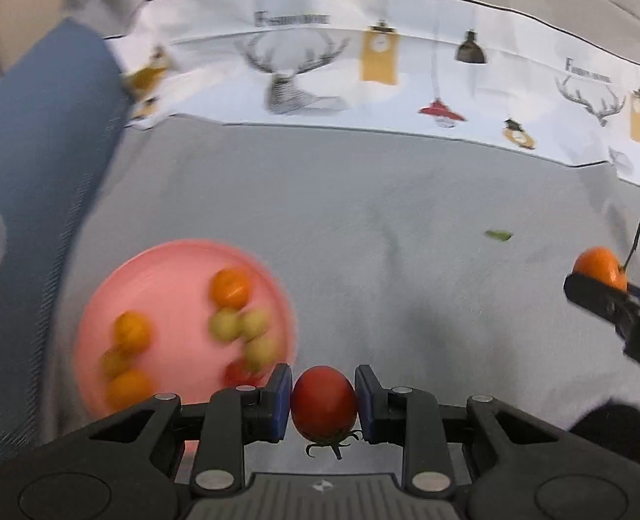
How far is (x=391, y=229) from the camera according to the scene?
408 millimetres

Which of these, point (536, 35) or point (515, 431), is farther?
point (536, 35)

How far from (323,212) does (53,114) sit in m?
0.344

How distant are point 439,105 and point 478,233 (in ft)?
0.869

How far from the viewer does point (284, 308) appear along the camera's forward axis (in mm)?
318

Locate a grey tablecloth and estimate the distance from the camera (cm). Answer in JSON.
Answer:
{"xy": [385, 230], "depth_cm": 40.7}

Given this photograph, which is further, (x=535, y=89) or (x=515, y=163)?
(x=535, y=89)

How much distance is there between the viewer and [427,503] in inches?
1.99

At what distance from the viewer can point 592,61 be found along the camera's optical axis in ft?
1.761

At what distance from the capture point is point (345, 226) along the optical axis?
40.6 cm

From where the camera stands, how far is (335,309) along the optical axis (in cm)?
34.9

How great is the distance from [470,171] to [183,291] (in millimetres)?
398

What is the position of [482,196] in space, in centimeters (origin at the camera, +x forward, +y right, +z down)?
(44.9, 21.4, -8.6)

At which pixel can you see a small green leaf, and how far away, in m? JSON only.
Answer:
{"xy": [499, 235], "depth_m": 0.414}

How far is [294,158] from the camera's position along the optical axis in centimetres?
46.1

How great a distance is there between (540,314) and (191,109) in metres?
0.545

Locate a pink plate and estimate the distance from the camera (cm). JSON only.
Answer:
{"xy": [165, 277], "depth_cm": 33.9}

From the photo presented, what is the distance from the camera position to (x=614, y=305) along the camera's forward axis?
0.474ft

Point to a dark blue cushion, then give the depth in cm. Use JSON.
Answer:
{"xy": [24, 161], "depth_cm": 26.8}

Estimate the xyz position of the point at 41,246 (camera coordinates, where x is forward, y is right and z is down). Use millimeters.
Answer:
(283, -271, -18)

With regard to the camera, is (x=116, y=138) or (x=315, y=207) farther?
(x=116, y=138)

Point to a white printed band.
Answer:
[385, 67]

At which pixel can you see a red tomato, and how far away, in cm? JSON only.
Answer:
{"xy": [324, 401], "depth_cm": 11.7}
